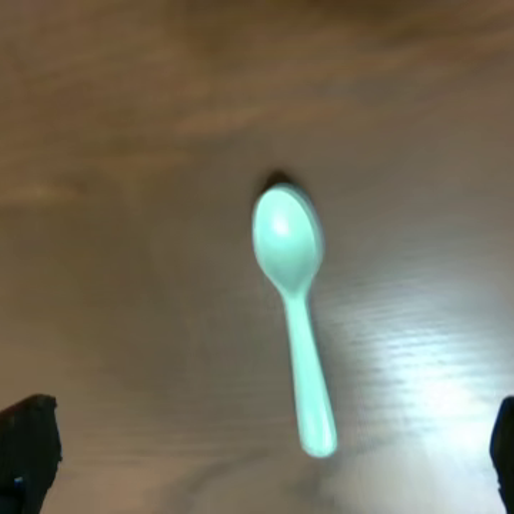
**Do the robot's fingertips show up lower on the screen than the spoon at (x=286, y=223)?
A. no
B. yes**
B

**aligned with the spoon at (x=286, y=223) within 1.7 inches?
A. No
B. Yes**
B

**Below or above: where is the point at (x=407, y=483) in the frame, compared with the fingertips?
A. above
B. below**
B

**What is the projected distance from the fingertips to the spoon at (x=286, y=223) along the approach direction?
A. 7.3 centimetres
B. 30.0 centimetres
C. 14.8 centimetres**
C

